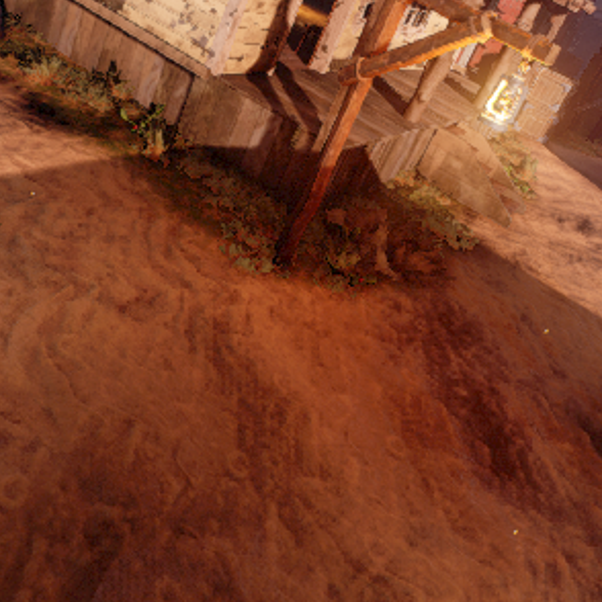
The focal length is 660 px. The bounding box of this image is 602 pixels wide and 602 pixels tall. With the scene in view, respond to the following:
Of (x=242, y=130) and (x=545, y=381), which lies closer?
(x=545, y=381)

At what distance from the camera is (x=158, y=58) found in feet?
27.5

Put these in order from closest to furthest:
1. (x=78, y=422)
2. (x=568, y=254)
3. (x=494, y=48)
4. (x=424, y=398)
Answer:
1. (x=78, y=422)
2. (x=424, y=398)
3. (x=568, y=254)
4. (x=494, y=48)

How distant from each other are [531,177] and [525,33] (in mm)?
9803

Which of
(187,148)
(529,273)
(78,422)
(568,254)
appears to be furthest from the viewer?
(568,254)

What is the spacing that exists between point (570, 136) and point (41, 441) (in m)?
20.2

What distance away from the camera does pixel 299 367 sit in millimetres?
5624

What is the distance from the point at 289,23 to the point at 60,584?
283 inches

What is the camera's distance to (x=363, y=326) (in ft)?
21.4

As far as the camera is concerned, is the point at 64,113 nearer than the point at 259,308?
No

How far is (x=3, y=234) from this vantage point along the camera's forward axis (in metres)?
5.36

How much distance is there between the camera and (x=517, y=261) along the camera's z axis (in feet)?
31.7

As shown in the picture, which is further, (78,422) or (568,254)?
(568,254)

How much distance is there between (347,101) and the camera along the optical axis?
19.2 feet

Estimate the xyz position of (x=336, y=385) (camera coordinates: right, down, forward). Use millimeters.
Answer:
(282, 648, 5652)

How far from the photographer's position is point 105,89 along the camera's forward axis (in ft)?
27.8

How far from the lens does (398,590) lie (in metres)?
4.34

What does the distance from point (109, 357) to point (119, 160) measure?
320cm

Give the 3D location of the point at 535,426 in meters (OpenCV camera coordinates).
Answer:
(2.11, 1.07, 6.38)

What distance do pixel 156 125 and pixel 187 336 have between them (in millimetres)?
4046

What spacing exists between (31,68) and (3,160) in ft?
8.54

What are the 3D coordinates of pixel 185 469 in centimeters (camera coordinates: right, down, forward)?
(-73, 101, 433)

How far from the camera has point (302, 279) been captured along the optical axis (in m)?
6.76
